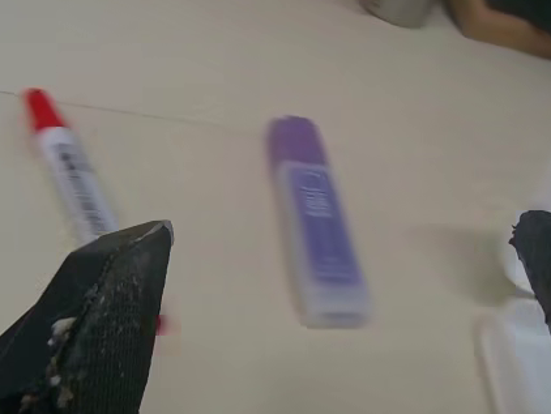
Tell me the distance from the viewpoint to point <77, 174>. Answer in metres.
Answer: The depth is 0.210 m.
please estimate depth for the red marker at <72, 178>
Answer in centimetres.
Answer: About 20.8 cm.
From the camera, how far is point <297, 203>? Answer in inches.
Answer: It's 8.8 in away.
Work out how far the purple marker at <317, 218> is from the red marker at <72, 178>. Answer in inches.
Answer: Best guess: 3.9 in.
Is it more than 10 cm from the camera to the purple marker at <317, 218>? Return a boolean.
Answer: True
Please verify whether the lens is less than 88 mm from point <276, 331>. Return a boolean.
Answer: False
